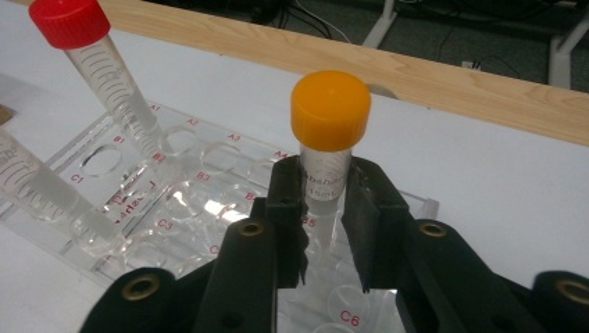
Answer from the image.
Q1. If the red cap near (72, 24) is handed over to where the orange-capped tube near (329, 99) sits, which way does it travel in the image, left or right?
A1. Right.

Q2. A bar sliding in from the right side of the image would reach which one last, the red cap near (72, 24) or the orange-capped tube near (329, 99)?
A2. The red cap.

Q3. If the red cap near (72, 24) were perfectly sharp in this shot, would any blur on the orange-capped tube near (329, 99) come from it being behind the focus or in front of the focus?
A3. In front of the focus.

